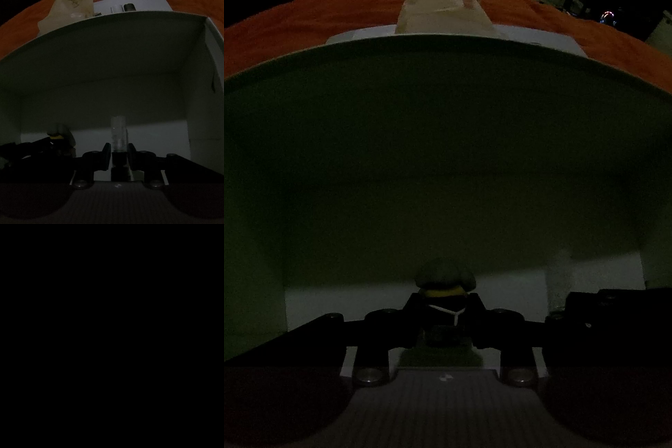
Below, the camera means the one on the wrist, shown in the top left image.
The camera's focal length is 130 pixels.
Seen from the camera, the box walls at pixel x=205, y=77 lies at a depth of 12 cm.
Seen from the camera, point x=144, y=144 lies at a depth of 20 cm.
Seen from the camera, point x=190, y=144 lies at a depth of 18 cm.
Seen from the camera, point x=202, y=21 lies at a depth of 8 cm.
